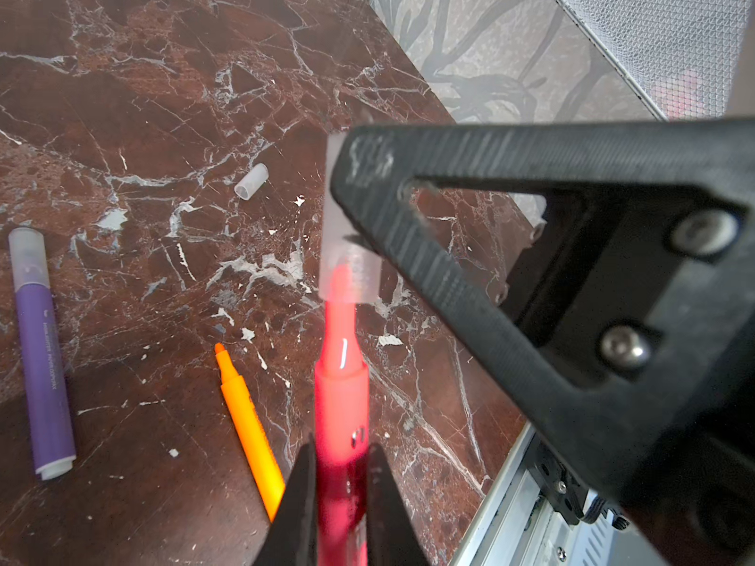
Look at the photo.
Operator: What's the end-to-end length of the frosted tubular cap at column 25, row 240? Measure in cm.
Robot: 3.5
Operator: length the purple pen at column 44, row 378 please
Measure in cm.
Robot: 13.6
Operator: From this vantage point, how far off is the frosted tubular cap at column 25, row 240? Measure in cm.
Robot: 19.1
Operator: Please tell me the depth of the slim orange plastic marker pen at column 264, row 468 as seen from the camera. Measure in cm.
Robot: 19.9
